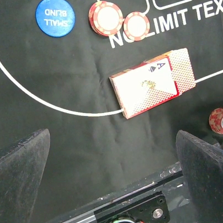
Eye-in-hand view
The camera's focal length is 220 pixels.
Prompt: What is the lateral distance, with direction, from the gripper tips to the blue small-blind button at x=54, y=16? Use inches. Tell me briefly.
Response: Looks like 3.0 inches to the left.

Prompt: How far would my fingertips travel in a straight line to get to the card deck at x=152, y=82? Use inches. Tell me briefly.
Response: The gap is 7.3 inches.

Prompt: What distance along the pointing axis separates the jaws from the blue small-blind button at x=54, y=16? Use inches. Tell me briefly.
Response: About 7.4 inches, forward only.

